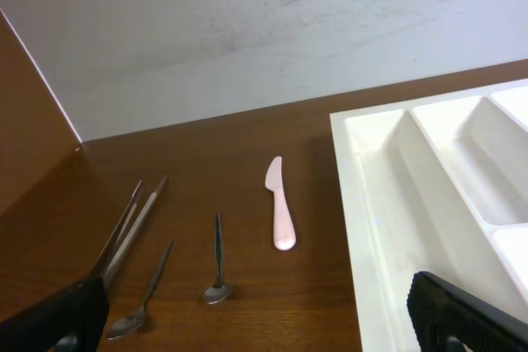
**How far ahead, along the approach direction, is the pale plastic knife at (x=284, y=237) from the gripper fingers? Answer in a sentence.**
Along the tool axis, the pale plastic knife at (x=284, y=237) sits beyond the tool tip by 18.9 cm.

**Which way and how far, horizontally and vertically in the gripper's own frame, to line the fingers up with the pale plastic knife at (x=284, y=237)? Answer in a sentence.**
To center the pale plastic knife at (x=284, y=237) on the tool axis, the gripper moves 2.4 cm to the right and 12.1 cm down.

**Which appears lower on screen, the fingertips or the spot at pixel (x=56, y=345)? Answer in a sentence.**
The spot at pixel (x=56, y=345) is lower in the image.

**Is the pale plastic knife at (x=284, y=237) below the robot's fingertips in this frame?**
No.

